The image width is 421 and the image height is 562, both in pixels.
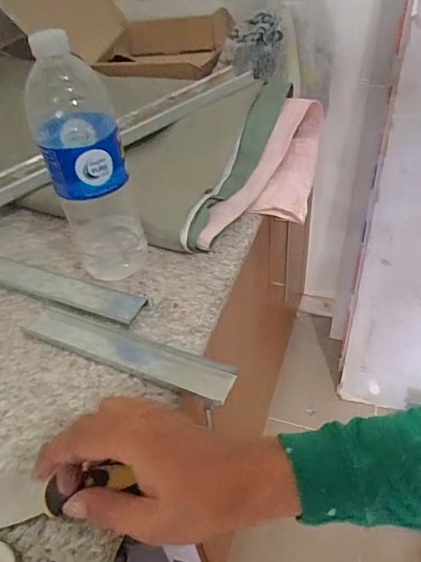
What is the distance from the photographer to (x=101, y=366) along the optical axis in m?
0.433

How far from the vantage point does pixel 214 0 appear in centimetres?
102.4

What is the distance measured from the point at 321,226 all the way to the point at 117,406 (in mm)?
1111

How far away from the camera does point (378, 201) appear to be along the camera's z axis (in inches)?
38.60

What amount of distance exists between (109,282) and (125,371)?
4.99 inches

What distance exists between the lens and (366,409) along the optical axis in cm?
135.7

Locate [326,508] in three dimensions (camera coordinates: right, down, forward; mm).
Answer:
(76, 149, 295)

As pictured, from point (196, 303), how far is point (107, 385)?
0.127 metres

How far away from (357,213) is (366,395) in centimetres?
52.9

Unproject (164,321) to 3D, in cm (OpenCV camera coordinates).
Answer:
(-4.8, 4.2, 46.9)

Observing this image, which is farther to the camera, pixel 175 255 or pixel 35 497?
pixel 175 255

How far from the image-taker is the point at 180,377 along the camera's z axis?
0.409m

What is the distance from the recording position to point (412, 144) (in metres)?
0.887

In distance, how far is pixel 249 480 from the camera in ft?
0.950

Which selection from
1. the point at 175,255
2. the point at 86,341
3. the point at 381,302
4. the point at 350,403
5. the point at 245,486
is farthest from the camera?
the point at 350,403

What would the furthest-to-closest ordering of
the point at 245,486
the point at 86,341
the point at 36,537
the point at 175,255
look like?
the point at 175,255
the point at 86,341
the point at 36,537
the point at 245,486

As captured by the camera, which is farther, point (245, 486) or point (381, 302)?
point (381, 302)

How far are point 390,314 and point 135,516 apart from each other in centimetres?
101.1

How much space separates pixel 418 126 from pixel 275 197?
0.459 meters

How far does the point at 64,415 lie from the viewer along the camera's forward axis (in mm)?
399

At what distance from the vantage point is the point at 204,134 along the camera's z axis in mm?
686

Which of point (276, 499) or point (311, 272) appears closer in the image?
point (276, 499)

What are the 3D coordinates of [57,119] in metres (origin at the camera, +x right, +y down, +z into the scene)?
(-0.138, -0.146, 0.406)
